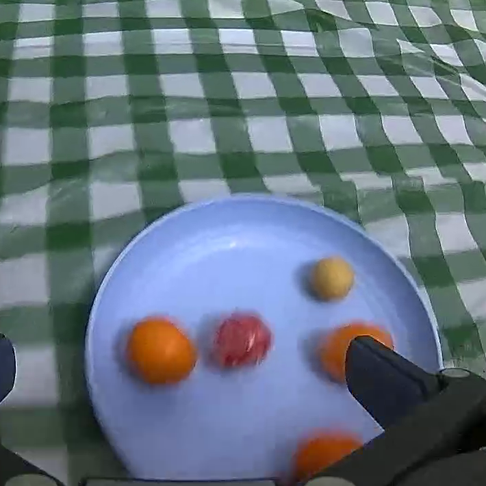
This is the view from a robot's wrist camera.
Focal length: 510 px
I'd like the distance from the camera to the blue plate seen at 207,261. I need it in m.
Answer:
0.310 meters
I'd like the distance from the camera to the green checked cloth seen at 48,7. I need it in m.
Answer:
0.461 meters
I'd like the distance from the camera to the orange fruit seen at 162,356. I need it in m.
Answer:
0.247 meters
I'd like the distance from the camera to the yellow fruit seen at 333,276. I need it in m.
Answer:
0.297 meters
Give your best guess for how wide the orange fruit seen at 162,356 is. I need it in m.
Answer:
0.037 meters
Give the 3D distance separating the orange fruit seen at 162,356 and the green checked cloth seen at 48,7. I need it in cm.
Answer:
37.0 centimeters
